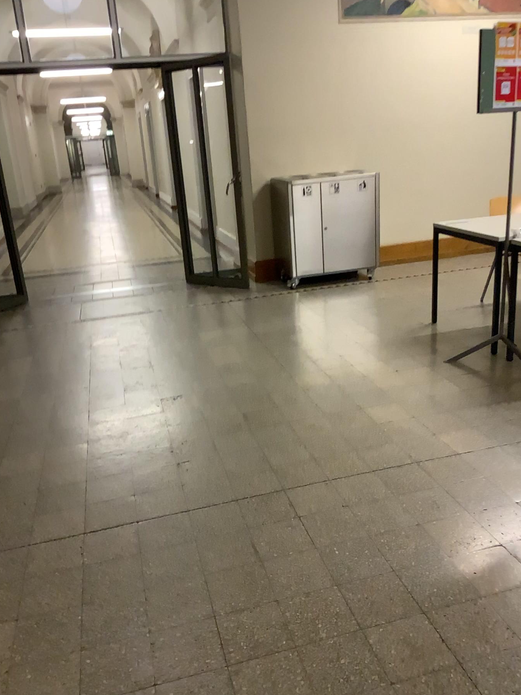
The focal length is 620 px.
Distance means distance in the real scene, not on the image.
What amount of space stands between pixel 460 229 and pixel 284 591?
8.91 feet

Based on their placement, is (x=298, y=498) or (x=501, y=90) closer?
(x=298, y=498)

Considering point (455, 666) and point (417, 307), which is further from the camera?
point (417, 307)

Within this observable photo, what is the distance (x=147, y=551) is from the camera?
223 cm

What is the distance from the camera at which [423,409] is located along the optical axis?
315 cm

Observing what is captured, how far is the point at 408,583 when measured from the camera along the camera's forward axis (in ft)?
6.44

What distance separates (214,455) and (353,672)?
1.35 m

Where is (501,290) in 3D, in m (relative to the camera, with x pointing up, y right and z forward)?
(0.33, 1.40, 3.57)

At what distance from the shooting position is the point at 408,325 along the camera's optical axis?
447cm

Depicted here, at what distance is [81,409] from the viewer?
3.49 meters

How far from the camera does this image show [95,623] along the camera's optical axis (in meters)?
1.91

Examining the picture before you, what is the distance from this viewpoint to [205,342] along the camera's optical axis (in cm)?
444

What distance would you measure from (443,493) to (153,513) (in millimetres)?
1143

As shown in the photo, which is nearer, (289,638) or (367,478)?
(289,638)

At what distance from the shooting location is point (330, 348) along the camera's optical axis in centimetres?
414

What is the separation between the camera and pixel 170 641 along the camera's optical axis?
5.99 feet

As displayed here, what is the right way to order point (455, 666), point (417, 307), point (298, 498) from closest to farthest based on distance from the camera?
point (455, 666), point (298, 498), point (417, 307)

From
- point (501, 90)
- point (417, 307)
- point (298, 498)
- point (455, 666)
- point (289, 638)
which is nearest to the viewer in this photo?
point (455, 666)

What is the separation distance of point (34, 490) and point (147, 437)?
598 mm

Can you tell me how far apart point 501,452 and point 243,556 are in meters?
1.25

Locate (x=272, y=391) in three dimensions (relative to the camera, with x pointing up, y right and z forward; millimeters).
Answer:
(-252, 68, 3523)

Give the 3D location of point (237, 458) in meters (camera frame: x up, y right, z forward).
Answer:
(-0.51, -0.10, 2.84)

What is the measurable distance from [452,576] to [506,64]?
2663 mm
